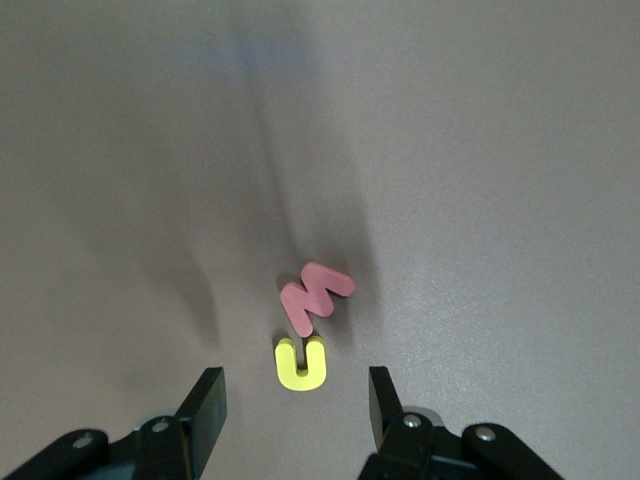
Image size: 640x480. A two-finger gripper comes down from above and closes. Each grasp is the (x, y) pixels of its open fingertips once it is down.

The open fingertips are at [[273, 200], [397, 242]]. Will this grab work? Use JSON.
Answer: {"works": false, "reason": "misses"}

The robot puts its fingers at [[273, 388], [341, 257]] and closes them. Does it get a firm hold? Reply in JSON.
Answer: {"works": true}

